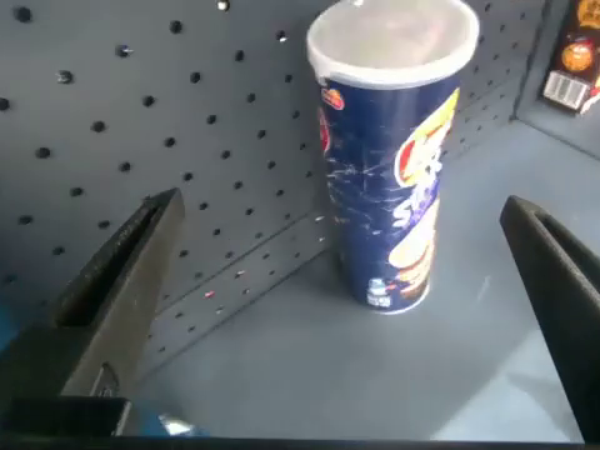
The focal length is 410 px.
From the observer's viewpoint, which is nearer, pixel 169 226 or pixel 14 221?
pixel 169 226

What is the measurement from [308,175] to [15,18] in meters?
0.181

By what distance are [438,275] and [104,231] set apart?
23.7 centimetres

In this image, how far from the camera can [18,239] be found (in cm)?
19.1

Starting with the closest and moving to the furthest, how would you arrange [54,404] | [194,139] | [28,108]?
1. [54,404]
2. [28,108]
3. [194,139]

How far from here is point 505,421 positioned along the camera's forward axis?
9.82 inches

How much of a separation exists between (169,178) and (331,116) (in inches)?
3.68

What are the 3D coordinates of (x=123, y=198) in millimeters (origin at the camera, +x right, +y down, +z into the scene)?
(-91, -14, 213)

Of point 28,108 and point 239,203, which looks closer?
point 28,108

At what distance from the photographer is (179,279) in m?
0.271

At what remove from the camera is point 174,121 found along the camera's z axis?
203mm

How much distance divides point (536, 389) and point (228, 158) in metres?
0.244

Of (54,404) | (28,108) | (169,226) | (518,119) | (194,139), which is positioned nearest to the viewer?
(54,404)

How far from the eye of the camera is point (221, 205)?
25.5 cm

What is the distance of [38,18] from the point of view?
0.486ft

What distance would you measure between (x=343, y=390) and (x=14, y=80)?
24.6 cm

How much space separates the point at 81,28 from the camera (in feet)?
0.517

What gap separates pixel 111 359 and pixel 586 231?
1.207 feet

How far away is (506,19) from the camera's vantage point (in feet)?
1.054

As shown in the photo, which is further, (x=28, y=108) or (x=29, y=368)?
(x=28, y=108)

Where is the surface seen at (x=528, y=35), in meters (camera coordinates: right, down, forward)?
(0.196, -0.163, 0.347)

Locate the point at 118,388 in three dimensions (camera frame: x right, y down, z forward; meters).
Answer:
(-0.038, 0.034, 0.085)

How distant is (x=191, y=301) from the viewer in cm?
28.9
